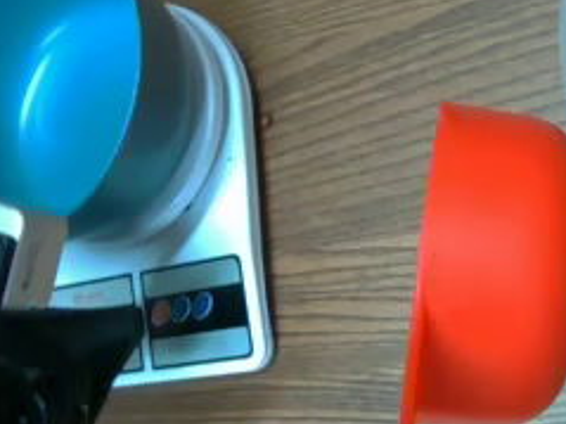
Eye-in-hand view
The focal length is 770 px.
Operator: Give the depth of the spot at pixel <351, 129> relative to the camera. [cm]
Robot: about 42.1 cm
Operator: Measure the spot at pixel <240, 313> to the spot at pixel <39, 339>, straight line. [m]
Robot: about 0.104 m
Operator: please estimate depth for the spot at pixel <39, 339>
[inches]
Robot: about 13.9 in
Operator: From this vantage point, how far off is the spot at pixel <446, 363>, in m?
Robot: about 0.119 m
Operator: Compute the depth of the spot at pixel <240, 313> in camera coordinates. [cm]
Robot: about 41.7 cm
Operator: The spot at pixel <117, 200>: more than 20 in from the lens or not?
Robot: nope
